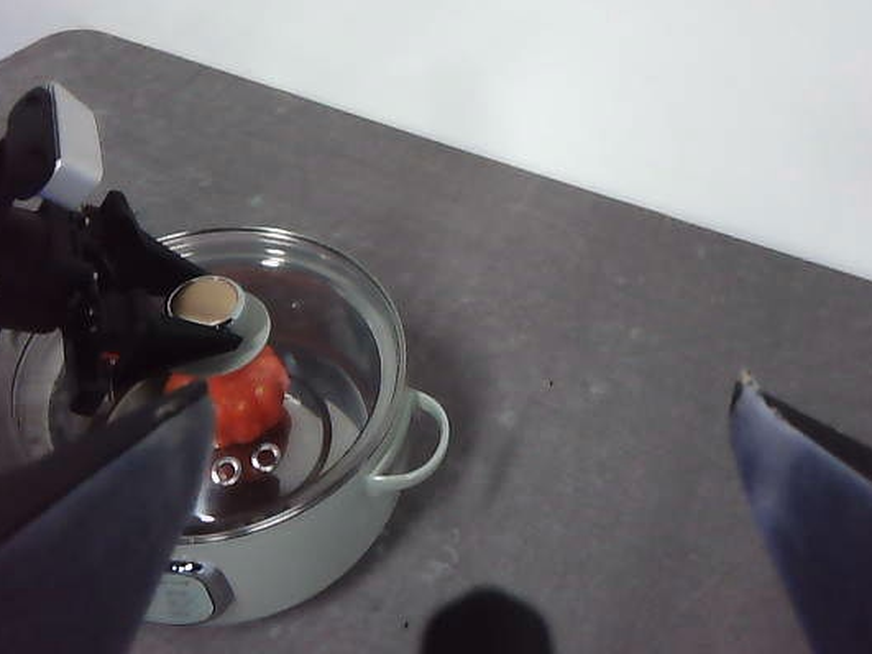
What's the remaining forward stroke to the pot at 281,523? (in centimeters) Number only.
21.6
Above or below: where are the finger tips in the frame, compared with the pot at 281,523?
above
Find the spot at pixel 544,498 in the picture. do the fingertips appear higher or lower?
higher
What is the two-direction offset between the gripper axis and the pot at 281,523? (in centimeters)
left by 10.6 / down by 21.5
